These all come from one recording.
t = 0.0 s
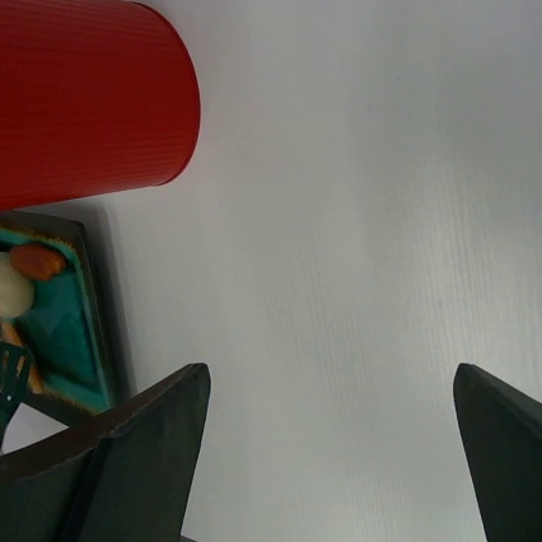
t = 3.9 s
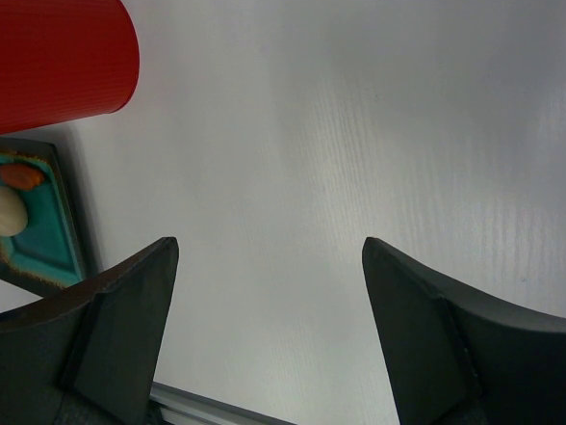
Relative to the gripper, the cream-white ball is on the left.
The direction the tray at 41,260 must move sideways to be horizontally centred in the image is right.
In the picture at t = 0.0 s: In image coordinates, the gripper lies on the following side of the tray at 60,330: right.
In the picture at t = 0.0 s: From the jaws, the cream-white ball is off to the left as seen in the photo.
